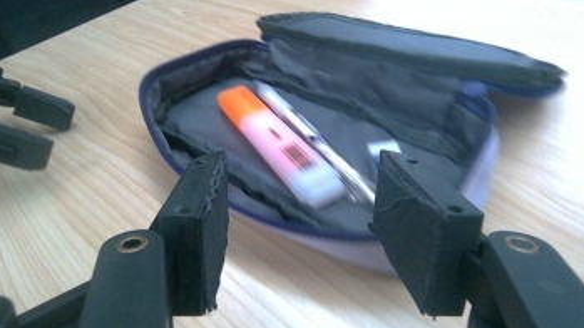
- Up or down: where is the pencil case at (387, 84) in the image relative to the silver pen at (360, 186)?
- Up.
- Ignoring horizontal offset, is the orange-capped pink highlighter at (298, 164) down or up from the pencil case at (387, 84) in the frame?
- Down.
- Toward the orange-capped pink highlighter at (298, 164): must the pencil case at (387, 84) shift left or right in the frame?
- Left.
